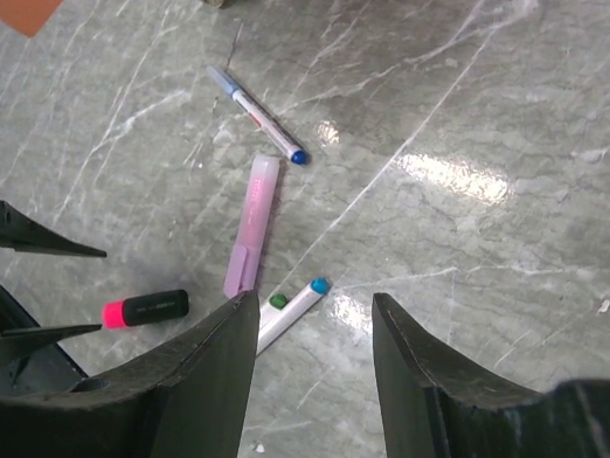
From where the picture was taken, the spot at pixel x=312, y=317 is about 34 cm away.
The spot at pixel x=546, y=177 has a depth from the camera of 26 cm.
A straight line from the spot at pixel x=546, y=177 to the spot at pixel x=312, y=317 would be 18 cm long.
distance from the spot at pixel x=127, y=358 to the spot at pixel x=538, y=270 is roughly 38 cm
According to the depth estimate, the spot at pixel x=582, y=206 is 25 cm from the camera.
